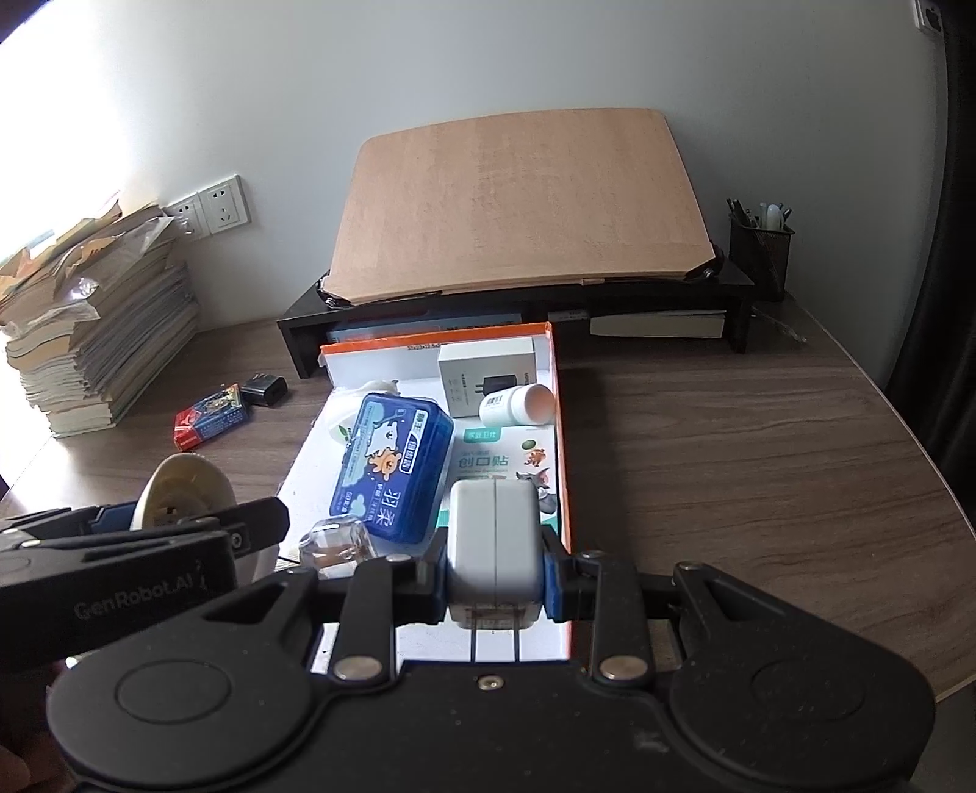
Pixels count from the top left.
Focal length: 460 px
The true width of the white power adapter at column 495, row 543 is 2.5cm.
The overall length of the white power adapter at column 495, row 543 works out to 4.2cm.
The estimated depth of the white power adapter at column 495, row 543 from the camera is 11.5cm.
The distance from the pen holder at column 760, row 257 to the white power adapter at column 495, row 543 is 55.0cm.
